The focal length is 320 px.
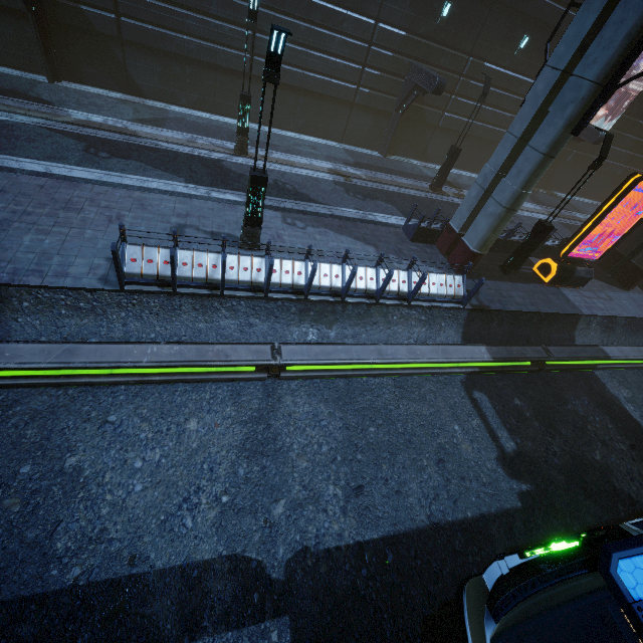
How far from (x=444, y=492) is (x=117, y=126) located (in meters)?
18.5

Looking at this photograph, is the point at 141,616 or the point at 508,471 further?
the point at 508,471

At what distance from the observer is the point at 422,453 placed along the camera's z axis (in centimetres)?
843

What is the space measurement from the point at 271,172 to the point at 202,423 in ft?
39.4

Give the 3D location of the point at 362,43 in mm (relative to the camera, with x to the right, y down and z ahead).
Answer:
(2156, -14716, 17031)

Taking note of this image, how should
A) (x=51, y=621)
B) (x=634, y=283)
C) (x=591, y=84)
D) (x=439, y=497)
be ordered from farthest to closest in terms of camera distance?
(x=634, y=283)
(x=591, y=84)
(x=439, y=497)
(x=51, y=621)

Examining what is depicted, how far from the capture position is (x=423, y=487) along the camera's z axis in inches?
308

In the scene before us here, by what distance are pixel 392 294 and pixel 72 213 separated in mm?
10046

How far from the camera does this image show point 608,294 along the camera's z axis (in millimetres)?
15695

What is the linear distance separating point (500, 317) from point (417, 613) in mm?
9828

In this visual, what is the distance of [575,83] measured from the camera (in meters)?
8.87

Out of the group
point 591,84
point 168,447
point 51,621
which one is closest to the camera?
point 51,621

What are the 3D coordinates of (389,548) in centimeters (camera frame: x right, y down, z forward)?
(142, 475, 674)

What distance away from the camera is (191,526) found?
240 inches

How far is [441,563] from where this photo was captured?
6.81m

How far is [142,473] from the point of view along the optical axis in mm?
6473

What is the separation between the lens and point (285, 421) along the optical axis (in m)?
8.03

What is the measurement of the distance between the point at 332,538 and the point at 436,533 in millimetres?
2442

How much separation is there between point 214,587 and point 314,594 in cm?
181

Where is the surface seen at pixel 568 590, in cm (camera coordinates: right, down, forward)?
(308, 335, 401)

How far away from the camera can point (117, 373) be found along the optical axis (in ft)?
24.7

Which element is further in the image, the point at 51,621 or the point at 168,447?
the point at 168,447

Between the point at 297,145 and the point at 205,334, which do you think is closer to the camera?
the point at 205,334
